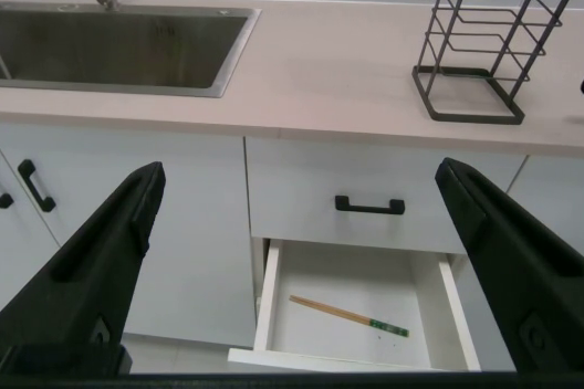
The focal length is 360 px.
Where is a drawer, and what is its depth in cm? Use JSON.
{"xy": [390, 284], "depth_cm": 74.3}
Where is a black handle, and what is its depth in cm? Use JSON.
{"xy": [27, 168], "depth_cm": 54.5}
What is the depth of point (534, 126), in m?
0.464
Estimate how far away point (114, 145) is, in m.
0.509
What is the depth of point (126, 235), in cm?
9.7
